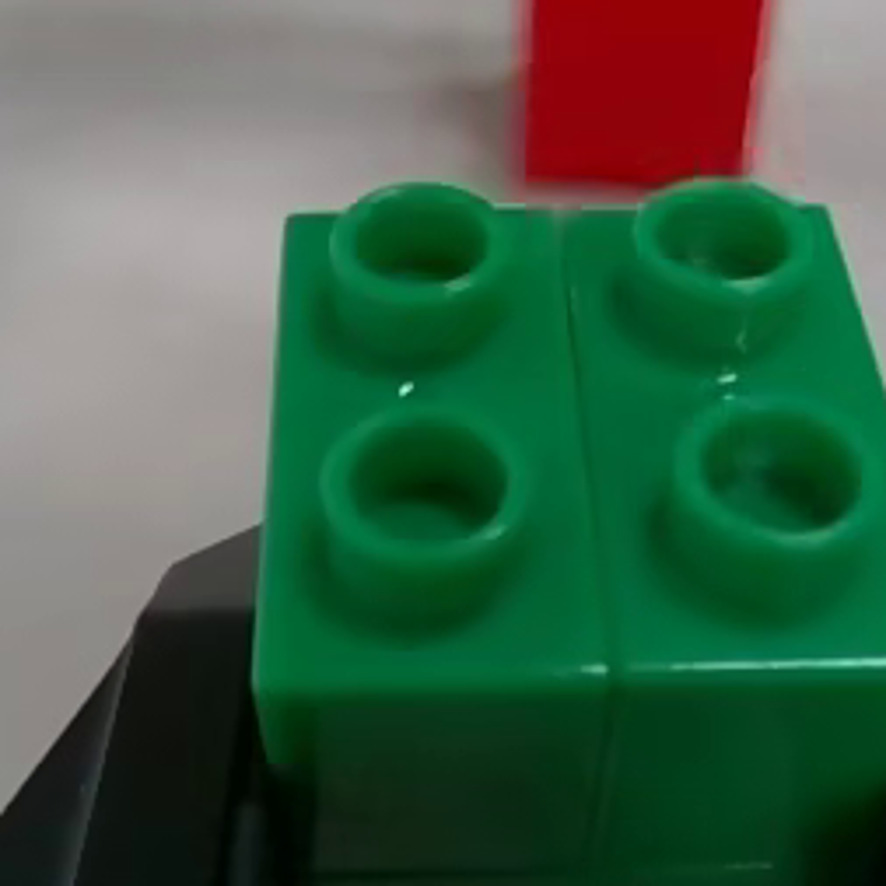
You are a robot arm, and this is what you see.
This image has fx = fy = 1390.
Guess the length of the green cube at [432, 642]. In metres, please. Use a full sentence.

The longest measurement of the green cube at [432, 642] is around 0.039 metres.

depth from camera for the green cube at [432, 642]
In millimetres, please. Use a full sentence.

From the lens, the green cube at [432, 642] is about 65 millimetres away.

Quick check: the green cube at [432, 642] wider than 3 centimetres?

nope

